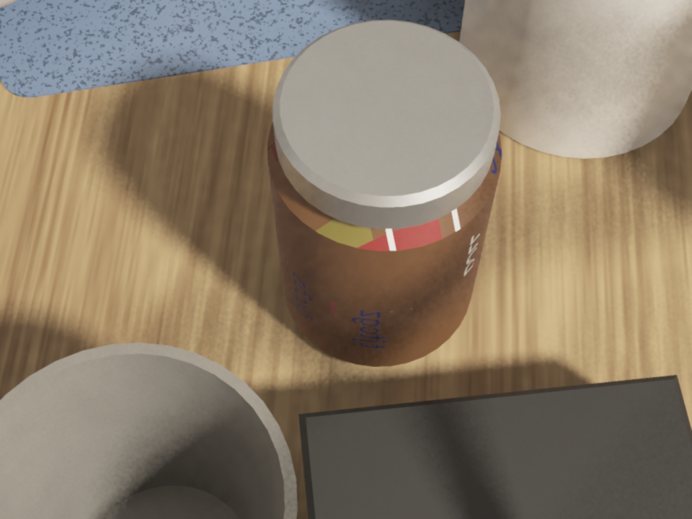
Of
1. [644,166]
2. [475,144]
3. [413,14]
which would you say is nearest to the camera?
[475,144]

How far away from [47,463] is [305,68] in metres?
0.13

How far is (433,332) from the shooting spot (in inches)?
13.51

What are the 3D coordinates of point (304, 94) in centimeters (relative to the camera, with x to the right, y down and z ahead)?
(-1.1, -4.3, 28.4)

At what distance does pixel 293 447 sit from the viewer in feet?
1.15

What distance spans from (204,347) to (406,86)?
4.99 inches

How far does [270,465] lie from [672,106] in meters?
0.20

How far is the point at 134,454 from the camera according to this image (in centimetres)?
32.0

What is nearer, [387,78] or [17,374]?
[387,78]

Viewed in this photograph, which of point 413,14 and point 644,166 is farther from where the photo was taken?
point 413,14

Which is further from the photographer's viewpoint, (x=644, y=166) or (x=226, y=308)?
(x=644, y=166)

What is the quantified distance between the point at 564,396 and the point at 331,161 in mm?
99

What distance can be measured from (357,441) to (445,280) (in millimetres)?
52

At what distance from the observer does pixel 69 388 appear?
284 mm

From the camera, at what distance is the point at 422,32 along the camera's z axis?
0.29 meters

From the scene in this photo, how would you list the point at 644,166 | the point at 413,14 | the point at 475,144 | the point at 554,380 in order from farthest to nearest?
the point at 413,14 > the point at 644,166 > the point at 554,380 > the point at 475,144

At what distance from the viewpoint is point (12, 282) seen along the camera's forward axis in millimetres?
377

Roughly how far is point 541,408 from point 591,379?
56 mm

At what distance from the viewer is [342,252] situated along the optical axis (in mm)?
290

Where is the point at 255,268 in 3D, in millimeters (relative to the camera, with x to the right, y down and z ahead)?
(-31, 3, 379)

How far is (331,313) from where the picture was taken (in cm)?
32.8

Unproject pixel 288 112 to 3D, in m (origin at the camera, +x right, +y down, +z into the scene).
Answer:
(-0.015, -0.038, 0.281)

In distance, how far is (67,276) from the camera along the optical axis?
378mm
